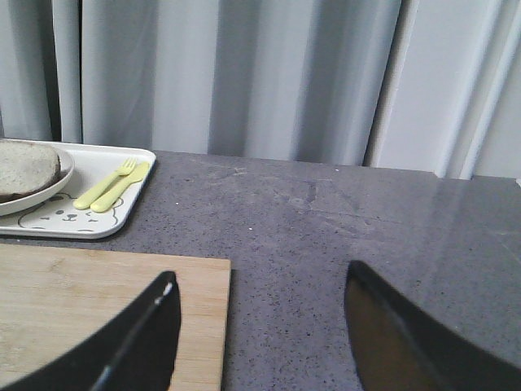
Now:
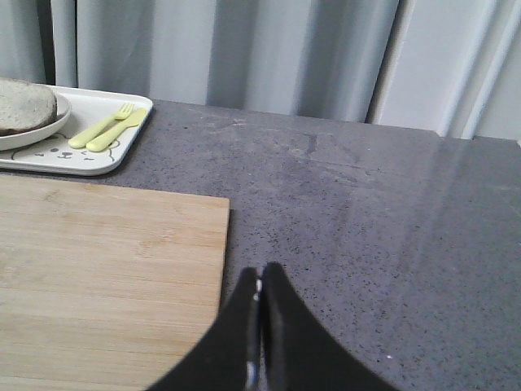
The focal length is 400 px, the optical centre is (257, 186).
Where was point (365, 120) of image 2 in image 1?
[364, 162]
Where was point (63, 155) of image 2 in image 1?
[68, 217]
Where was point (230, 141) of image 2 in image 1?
[231, 192]
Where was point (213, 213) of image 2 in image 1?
[214, 276]
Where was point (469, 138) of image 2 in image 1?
[467, 178]
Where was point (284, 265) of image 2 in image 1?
[286, 331]
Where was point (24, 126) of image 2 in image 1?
[29, 189]
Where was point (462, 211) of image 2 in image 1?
[463, 261]
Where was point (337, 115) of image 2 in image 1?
[335, 157]
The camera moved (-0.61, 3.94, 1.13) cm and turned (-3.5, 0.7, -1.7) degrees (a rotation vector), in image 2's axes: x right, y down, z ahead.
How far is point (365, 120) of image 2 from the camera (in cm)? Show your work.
Match in image 1: (364, 162)
Lens distortion: small
With the camera's turn undone = (364, 162) rotated by (3.5, -0.7, 1.7) degrees = (360, 141)
Shift in y = 141 - 120 = 21 px
Pixels from centre = 141 - 186 = -45 px
Depth = (focal length * move down - pixels from centre * move ahead) / shift = (400 * 3.94 - (-45) * 1.13) / 21 = (1576 - (-50.85)) / 21 = 1626.85 / 21 = 77.5 cm
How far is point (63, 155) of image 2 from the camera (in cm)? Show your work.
Match in image 1: (68, 217)
Lens distortion: small
With the camera's turn undone = (68, 217) rotated by (3.5, -0.7, 1.7) degrees = (62, 187)
Shift in y = 187 - 155 = 32 px
Pixels from centre = 187 - 186 = 1 px
Depth = (focal length * move down - pixels from centre * move ahead) / shift = (400 * 3.94 - 1 * 1.13) / 32 = (1576 - 1.13) / 32 = 1574.87 / 32 = 49.2 cm
